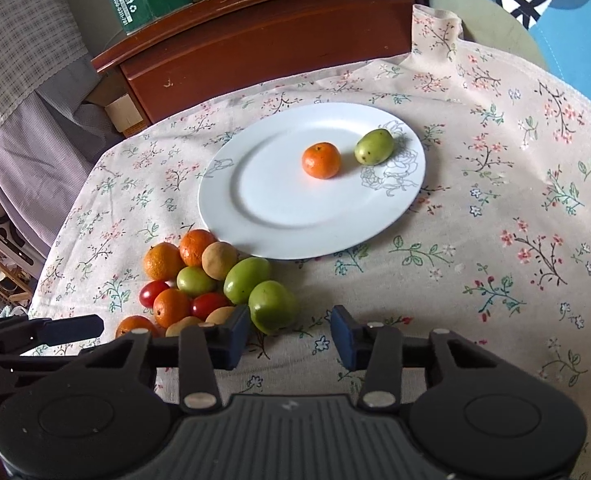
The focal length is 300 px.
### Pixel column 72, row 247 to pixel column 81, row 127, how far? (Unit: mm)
Straight line: 341 mm.

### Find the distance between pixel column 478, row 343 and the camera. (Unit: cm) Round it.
Its depth is about 14 cm.

